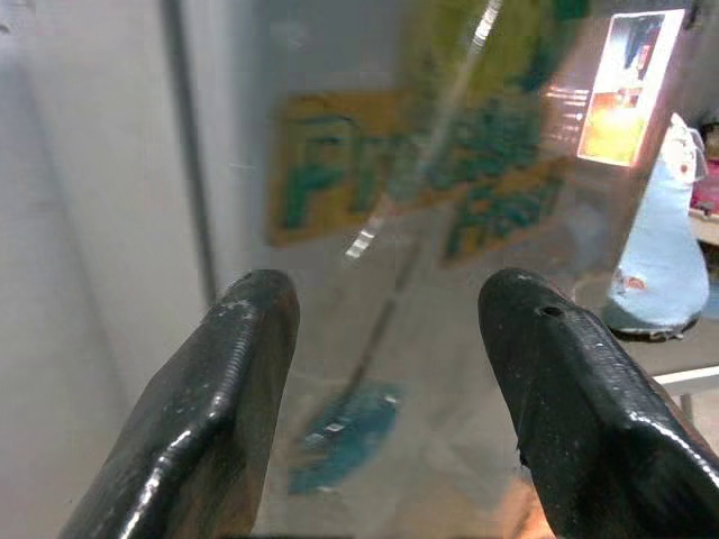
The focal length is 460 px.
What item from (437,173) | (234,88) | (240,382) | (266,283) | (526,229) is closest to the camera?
(240,382)

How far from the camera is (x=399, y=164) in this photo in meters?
0.184

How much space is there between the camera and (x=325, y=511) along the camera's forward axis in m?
0.265

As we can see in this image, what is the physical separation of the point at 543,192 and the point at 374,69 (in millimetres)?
162

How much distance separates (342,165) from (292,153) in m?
0.021

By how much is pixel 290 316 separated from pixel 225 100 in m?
0.084

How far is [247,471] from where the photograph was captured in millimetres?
65

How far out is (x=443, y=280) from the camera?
242mm

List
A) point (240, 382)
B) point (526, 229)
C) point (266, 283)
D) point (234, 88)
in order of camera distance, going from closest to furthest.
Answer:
1. point (240, 382)
2. point (266, 283)
3. point (234, 88)
4. point (526, 229)

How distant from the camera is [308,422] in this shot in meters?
0.219

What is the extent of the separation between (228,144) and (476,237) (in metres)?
0.147

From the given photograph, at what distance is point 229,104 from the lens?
0.141 metres

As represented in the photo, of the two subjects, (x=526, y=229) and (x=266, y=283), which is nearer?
(x=266, y=283)

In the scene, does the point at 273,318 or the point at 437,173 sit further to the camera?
the point at 437,173

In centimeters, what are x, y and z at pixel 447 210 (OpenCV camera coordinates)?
(4.2, -2.9, 21.9)

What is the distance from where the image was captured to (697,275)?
2.908 ft

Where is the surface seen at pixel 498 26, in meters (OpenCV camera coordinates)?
(0.057, -0.102, 0.186)

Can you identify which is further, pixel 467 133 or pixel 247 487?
pixel 467 133

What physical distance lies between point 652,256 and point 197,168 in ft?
3.037

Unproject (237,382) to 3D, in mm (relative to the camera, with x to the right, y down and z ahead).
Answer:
(-16, 15, 61)

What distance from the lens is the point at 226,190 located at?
157 mm

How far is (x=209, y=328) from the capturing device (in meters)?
0.070

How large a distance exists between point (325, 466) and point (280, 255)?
0.135m
